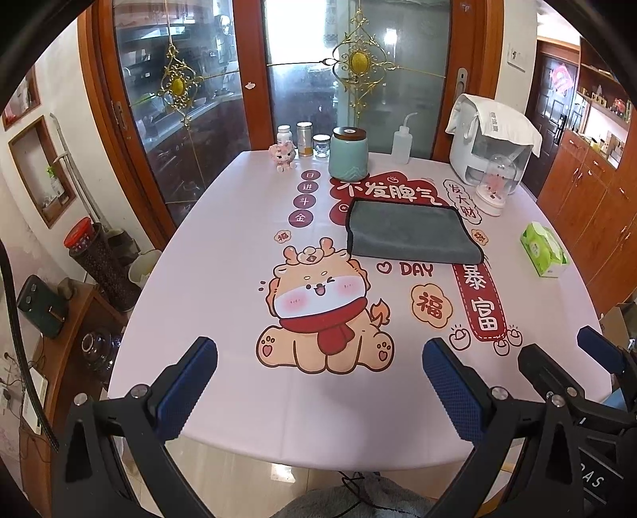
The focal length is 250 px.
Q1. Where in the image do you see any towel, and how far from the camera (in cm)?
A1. column 410, row 233, 48.6 cm

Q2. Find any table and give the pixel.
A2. column 223, row 223

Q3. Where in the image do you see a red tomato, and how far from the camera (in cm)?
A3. I don't see a red tomato.

